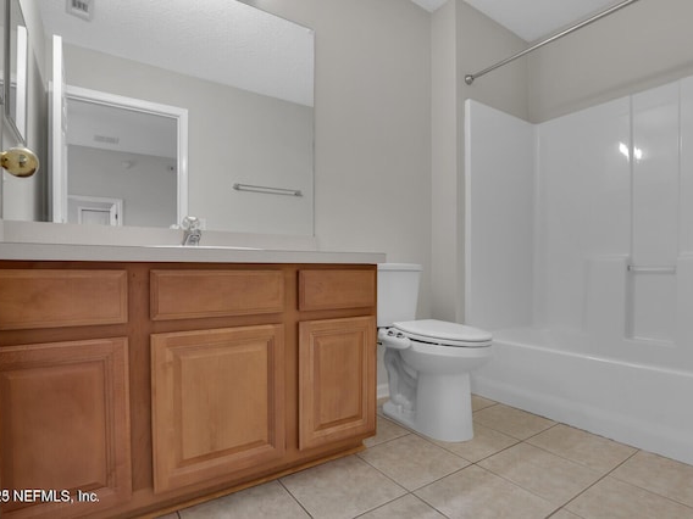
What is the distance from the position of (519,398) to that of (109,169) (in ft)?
7.52

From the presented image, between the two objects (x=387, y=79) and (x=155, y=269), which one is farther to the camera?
(x=387, y=79)

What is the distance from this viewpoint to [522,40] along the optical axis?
2.91 m

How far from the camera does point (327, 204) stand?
2.13m

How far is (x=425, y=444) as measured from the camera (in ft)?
5.70

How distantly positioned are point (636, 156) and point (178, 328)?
2.69 meters

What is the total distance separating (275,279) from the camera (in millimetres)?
1338

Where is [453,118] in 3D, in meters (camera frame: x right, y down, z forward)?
(0.67, -0.89, 2.45)

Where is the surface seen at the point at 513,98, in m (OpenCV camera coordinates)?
(1.22, -1.18, 2.84)

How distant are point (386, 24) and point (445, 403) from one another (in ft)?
7.10

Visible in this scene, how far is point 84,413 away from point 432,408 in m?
1.35

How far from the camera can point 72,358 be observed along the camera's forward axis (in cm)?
102

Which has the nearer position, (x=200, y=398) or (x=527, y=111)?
(x=200, y=398)

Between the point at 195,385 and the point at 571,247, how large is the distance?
254 centimetres

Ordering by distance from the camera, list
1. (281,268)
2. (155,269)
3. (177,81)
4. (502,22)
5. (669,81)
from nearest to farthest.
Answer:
(155,269) → (281,268) → (177,81) → (669,81) → (502,22)

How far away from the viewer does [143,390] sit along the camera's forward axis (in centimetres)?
112

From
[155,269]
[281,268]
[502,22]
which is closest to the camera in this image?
[155,269]

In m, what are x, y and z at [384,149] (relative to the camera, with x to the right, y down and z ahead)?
(0.23, -0.67, 2.36)

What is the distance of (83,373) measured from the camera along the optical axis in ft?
3.40

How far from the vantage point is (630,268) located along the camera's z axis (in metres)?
2.39

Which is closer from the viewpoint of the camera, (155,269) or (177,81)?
(155,269)

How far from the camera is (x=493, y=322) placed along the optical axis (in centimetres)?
258

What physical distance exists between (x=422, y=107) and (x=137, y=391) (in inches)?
88.8
